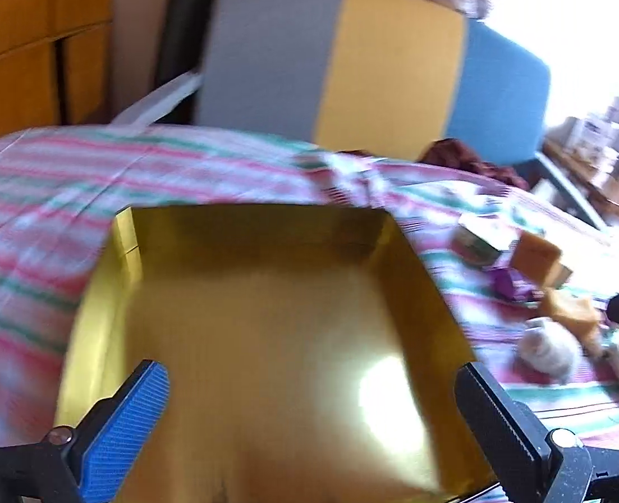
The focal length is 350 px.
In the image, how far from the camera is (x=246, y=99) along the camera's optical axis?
3.069ft

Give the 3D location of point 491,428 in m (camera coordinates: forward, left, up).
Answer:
(0.076, -0.050, -0.049)

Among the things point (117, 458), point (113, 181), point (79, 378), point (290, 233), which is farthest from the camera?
point (113, 181)

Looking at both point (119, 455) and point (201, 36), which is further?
point (201, 36)

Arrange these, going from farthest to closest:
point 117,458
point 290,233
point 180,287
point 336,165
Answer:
point 336,165, point 290,233, point 180,287, point 117,458

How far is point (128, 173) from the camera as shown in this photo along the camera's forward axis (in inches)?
16.66

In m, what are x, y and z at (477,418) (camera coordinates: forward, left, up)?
(0.084, -0.050, -0.049)

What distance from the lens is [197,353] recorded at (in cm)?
25.1

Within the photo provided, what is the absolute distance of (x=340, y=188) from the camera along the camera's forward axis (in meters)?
0.444

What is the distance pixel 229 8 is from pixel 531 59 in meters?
0.961

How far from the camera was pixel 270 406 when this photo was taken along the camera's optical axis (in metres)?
0.230

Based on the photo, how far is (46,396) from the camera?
0.188 meters

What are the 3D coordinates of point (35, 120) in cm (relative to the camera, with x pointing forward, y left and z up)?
(75.2, 83.9, 40.9)

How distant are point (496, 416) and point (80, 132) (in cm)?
67.8

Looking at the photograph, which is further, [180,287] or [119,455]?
[180,287]

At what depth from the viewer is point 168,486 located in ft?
0.556

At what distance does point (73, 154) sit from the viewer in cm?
44.6

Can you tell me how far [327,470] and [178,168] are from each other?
411 millimetres

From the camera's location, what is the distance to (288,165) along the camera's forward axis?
0.493 m

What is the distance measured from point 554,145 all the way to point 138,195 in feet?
4.778

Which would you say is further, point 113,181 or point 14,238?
point 113,181

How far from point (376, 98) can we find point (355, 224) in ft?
2.341

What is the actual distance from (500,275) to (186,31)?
108.9 cm
